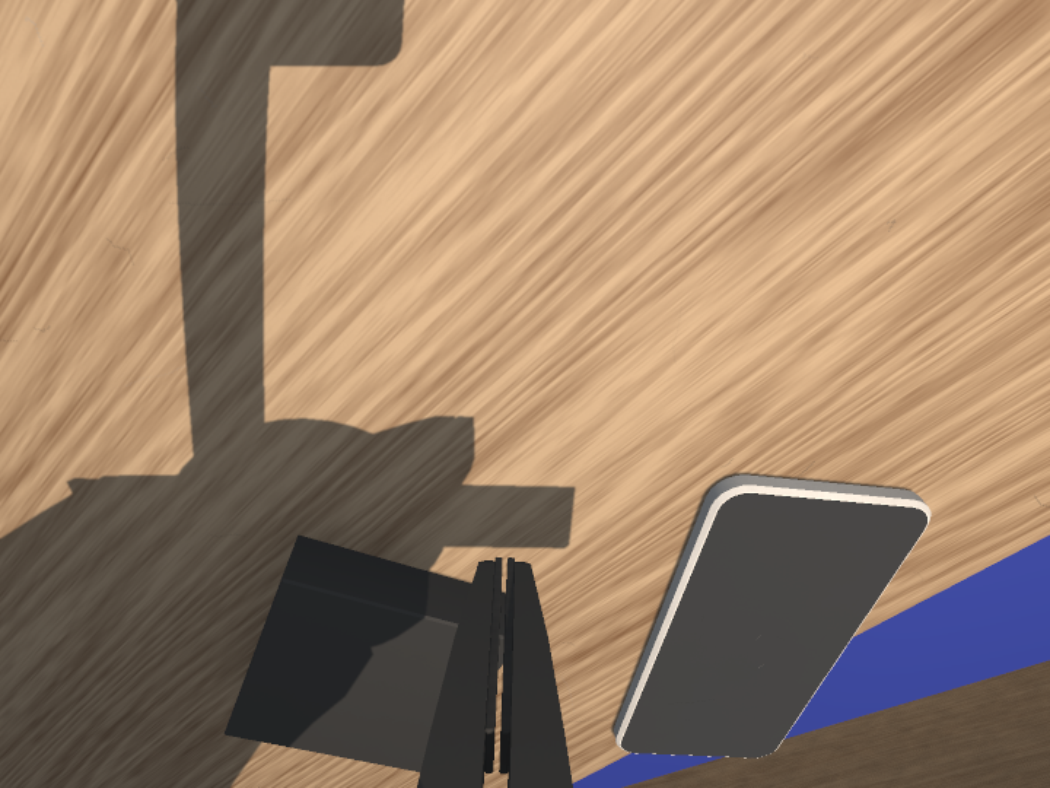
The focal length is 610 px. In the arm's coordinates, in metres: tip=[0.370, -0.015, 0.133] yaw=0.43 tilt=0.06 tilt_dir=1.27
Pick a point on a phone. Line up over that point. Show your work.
Phone: pixel (763, 612)
Going straight down, the gripper lands at: (502, 410)
Error right in the image ≈ 0.099 m
Error up in the image ≈ -0.082 m
Image right, in the arm's axes = (cos(yaw), sin(yaw)) = (cos(0.43), sin(0.43)) = (0.909, 0.417)
Image up, in the arm's axes = (-sin(yaw), cos(yaw)) = (-0.417, 0.909)
Move = error right · image right + error up · image up = 0.099 · (0.909, 0.417) + (-0.082) · (-0.417, 0.909) = (0.124, -0.033) m
Target = tip + move = (0.370, -0.015) + (0.124, -0.033) = (0.494, -0.048) m
Distance to move = √(0.124² + (-0.033)²) = 0.128 m
Lined up before moving (within 0.02 m)? 0.128 ≥ 0.02, so no
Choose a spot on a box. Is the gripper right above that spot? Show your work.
Box: pixel (352, 657)
Going straight down, the gripper lands at: (502, 410)
Error right in the image ≈ -0.050 m
Error up in the image ≈ -0.092 m
Image right, in the arm's axes = (cos(yaw), sin(yaw)) = (cos(0.43), sin(0.43)) = (0.909, 0.417)
Image up, in the arm's axes = (-sin(yaw), cos(yaw)) = (-0.417, 0.909)
Move = error right · image right + error up · image up = -0.050 · (0.909, 0.417) + (-0.092) · (-0.417, 0.909) = (-0.007, -0.104) m
Target = tip + move = (0.370, -0.015) + (-0.007, -0.104) = (0.363, -0.119) m
Distance to move = √((-0.007)² + (-0.104)²) = 0.104 m
Lined up (within 0.02 m)? 0.104 ≥ 0.02, so no
